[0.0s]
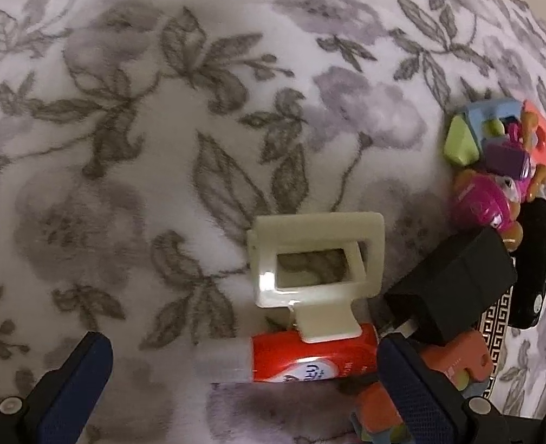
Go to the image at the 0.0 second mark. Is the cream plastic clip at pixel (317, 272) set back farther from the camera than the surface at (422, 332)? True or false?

true

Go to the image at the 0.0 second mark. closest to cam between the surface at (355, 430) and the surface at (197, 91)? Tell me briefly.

It's the surface at (355, 430).

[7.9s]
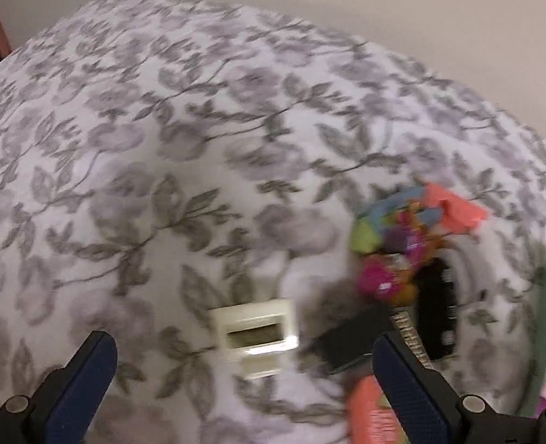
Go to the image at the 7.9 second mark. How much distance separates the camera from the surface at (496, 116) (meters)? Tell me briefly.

The surface at (496, 116) sits about 0.364 m away.

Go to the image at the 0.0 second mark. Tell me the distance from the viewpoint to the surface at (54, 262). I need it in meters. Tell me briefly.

About 0.129 m.

